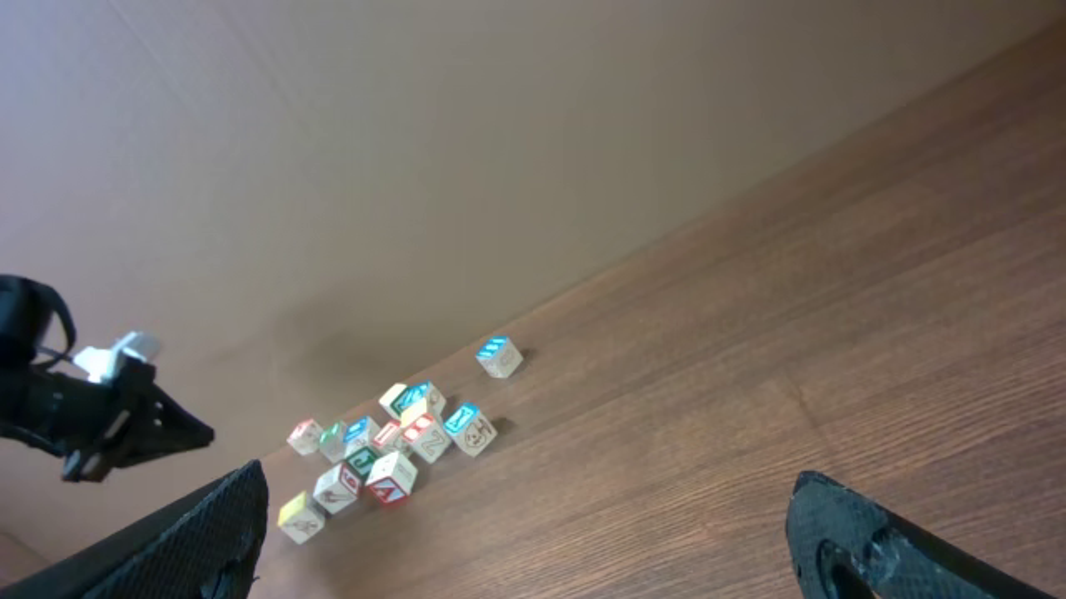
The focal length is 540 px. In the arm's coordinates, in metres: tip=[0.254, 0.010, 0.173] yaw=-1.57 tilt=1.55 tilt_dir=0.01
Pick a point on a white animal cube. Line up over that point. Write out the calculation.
White animal cube: at (468, 426)
Going straight down, the gripper lands: below the picture
Gap right in the picture ≈ -0.164 m
Gap up in the picture ≈ 0.296 m
Picture right, in the arm's axes = (cos(yaw), sin(yaw)) = (cos(-1.57), sin(-1.57)) = (0.001, -1.000)
Picture up, in the arm's axes = (-sin(yaw), cos(yaw)) = (1.000, 0.001)
Move = gap right × picture right + gap up × picture up = -0.164 × (0.001, -1.000) + 0.296 × (1.000, 0.001) = (0.296, 0.164) m
Goal = tip + move = (0.254, 0.010) + (0.296, 0.164) = (0.550, 0.174) m
Distance to move = √(0.296² + 0.164²) = 0.338 m
Lined up before the move (within 0.02 m)? 0.338 ≥ 0.02, so no
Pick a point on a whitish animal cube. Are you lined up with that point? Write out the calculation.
Whitish animal cube: at (390, 483)
Going straight down, the gripper lands: below the picture
Gap right in the picture ≈ -0.247 m
Gap up in the picture ≈ 0.279 m
Picture right, in the arm's axes = (cos(yaw), sin(yaw)) = (cos(-1.57), sin(-1.57)) = (0.001, -1.000)
Picture up, in the arm's axes = (-sin(yaw), cos(yaw)) = (1.000, 0.001)
Move = gap right × picture right + gap up × picture up = -0.247 × (0.001, -1.000) + 0.279 × (1.000, 0.001) = (0.279, 0.247) m
Goal = tip + move = (0.254, 0.010) + (0.279, 0.247) = (0.533, 0.257) m
Distance to move = √(0.279² + 0.247²) = 0.373 m
Lined up (within 0.02 m)? 0.373 ≥ 0.02, so no
